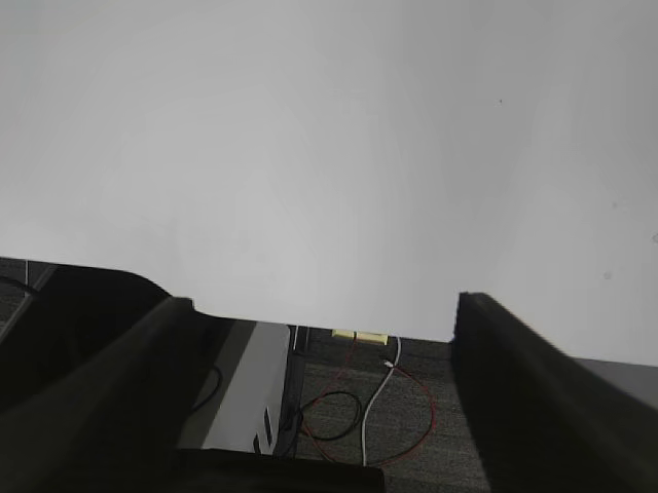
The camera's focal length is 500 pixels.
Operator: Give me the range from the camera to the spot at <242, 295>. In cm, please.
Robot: About 32.2 centimetres.
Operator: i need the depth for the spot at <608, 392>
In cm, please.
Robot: Depth: 7.8 centimetres.
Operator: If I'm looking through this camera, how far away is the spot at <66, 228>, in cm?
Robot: Somewhere near 31.7 centimetres.
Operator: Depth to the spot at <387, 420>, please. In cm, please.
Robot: Depth: 120.8 centimetres.
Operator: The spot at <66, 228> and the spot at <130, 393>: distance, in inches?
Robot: Close to 10.6 inches.
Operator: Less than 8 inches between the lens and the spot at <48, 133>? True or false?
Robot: false
